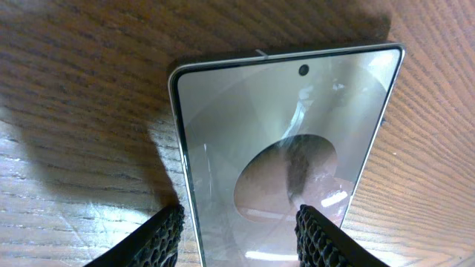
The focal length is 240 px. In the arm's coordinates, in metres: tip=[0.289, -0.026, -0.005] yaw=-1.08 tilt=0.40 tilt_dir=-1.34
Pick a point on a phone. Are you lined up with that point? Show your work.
Phone: at (277, 111)
Where the gripper would land: (234, 214)
Gap right in the image ≈ 0.014 m
Gap up in the image ≈ 0.045 m
Image right, in the arm's axes = (cos(yaw), sin(yaw)) = (cos(-1.08), sin(-1.08)) = (0.471, -0.882)
Image up, in the arm's axes = (-sin(yaw), cos(yaw)) = (0.882, 0.471)
Move = gap right * image right + gap up * image up = 0.014 * (0.471, -0.882) + 0.045 * (0.882, 0.471) = (0.046, 0.009) m
Target = tip + move = (0.289, -0.026) + (0.046, 0.009) = (0.335, -0.017) m
Distance to move = sqrt(0.046^2 + 0.009^2) = 0.047 m
Lined up (within 0.02 m)? 0.047 >= 0.02, so no
